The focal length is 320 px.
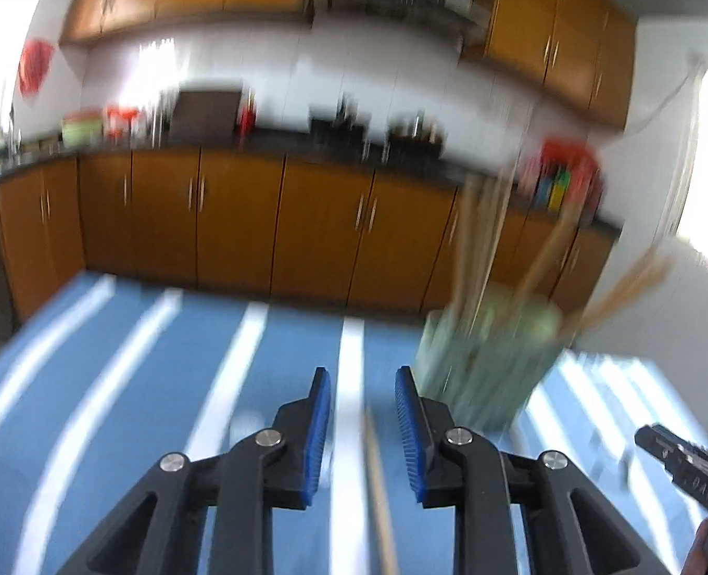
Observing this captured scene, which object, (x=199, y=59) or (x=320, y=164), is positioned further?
(x=199, y=59)

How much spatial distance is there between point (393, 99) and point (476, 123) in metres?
0.54

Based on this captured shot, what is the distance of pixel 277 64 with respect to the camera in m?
1.47

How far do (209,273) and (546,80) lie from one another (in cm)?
204.6

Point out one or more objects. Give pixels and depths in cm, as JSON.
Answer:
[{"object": "pale green perforated holder", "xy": [484, 361], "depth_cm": 24.4}, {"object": "loose chopstick", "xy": [383, 512], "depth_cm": 22.0}, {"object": "blue striped cloth", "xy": [156, 377], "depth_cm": 29.2}]

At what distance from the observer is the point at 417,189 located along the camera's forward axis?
1.33 meters

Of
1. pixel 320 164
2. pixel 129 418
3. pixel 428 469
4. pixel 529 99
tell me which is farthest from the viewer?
pixel 529 99

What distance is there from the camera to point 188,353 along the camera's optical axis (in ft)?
1.10

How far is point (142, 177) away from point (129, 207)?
0.564 ft

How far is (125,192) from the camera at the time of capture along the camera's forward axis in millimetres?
1198

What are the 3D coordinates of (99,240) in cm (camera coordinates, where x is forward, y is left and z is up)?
(129.0, 135.7, 26.6)

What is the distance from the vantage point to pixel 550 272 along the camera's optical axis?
1555 millimetres

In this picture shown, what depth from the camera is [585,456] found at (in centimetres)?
28.7

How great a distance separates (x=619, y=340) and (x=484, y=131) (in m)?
1.52

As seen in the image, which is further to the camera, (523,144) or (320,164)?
(523,144)

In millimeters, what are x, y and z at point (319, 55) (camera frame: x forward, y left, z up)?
(1465, 203, 1323)

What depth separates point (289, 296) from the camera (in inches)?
60.50

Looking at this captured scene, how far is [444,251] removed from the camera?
1475 mm
